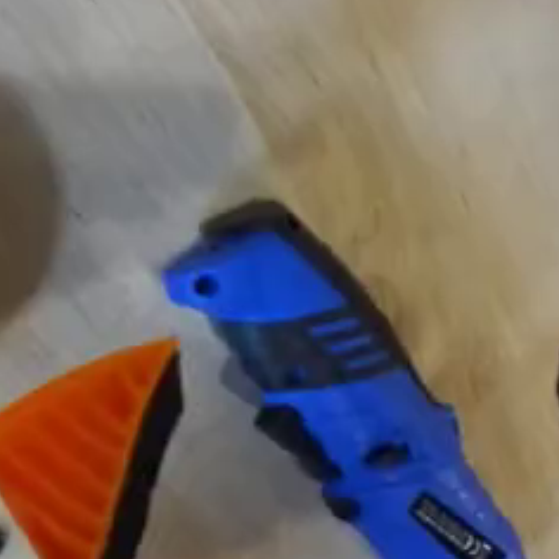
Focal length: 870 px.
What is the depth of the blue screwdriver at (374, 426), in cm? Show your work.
Real size ≈ 4.4 cm
Endpoints: (311, 473), (426, 389)
Size in pixels = √((426 - 311)² + (473 - 389)²) = 142 px
Depth = focal length × real size / size in pixels = 870 × 4.4 / 142 = 27.0 cm
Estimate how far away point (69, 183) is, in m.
0.25
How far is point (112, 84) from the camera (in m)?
0.25
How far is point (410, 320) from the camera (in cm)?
32.1
